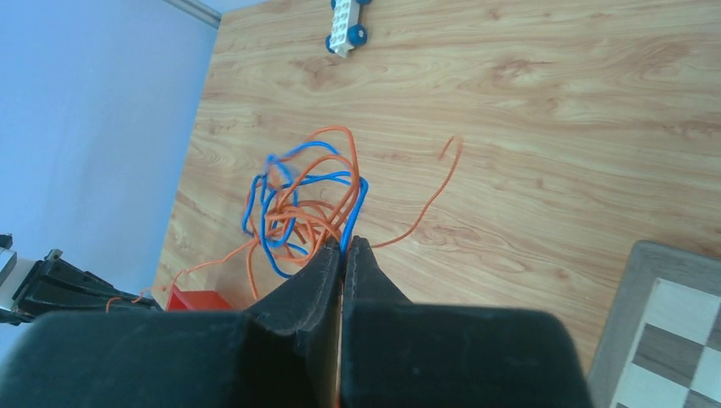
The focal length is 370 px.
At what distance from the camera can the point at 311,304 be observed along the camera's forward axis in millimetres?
80

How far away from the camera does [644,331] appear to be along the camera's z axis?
9.96 inches

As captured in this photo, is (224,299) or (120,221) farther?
(120,221)

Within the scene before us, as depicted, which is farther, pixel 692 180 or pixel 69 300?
pixel 69 300

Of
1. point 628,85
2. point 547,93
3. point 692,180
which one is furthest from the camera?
point 547,93

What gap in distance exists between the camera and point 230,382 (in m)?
0.033

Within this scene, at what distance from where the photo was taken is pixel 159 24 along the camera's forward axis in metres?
0.808

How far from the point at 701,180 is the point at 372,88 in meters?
0.356

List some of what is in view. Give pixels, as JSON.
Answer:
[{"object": "blue wire", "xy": [353, 212]}]

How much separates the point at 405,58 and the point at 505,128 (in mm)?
173

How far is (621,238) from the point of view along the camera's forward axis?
29.0cm

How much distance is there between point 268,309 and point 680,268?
0.294 m

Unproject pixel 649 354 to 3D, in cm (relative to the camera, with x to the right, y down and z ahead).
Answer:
(20.2, 10.6, 25.0)

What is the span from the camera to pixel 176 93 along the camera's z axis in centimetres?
86.4

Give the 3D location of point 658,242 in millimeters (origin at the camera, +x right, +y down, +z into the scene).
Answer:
(216, 29, 258)

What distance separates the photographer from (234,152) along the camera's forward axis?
0.724m

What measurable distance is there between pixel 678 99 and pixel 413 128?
0.243m

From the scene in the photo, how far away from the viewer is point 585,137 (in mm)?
318
